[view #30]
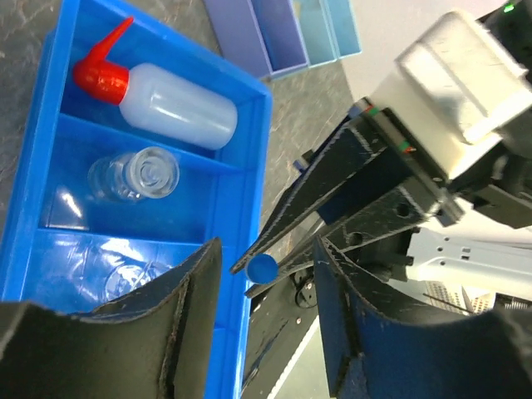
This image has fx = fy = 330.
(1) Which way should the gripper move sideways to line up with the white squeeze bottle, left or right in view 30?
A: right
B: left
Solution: B
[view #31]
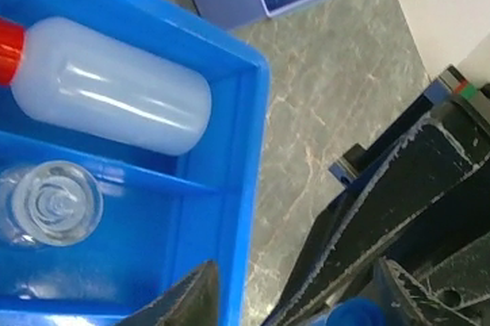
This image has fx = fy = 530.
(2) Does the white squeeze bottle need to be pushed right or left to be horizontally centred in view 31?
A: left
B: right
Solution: B
